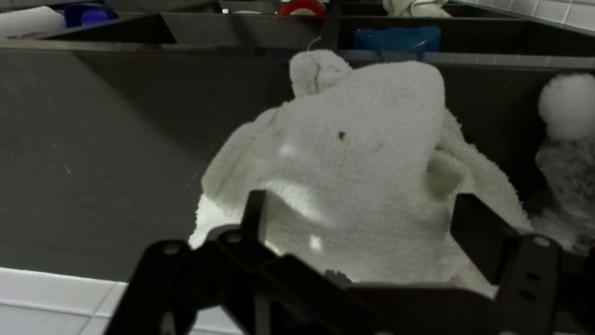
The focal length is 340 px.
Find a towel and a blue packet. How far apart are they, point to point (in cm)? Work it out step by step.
Towel: pixel (360, 158), depth ≈ 15.2 cm
Blue packet: pixel (418, 40), depth ≈ 44.3 cm
Difference in the image plane ≈ 20.7 cm
Depth difference = 44.3 - 15.2 = 29.1 cm
Distance = √(difference in the image plane² + depth difference²) = √(20.7² + 29.1²) = 35.7 cm
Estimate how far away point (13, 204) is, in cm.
28.6
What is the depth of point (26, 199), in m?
0.281
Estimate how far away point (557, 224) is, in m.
0.197
